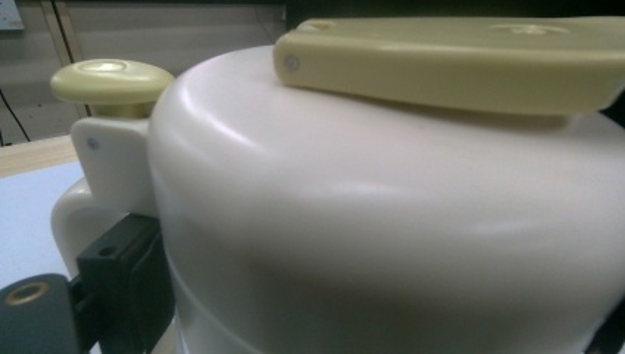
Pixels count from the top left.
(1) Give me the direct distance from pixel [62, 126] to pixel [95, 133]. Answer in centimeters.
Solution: Around 135.0 cm, point to point.
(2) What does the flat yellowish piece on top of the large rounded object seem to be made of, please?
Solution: It seems to be made of smooth, hard plastic.
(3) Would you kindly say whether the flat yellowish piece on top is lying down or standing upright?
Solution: It is lying down, roughly level across the top of the object.
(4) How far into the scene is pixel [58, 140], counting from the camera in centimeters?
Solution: I'd estimate 29.6 cm.
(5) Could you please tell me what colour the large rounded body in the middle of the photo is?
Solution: Creamy white
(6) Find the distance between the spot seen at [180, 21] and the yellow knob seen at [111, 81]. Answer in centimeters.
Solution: Somewhere around 136.0 cm.
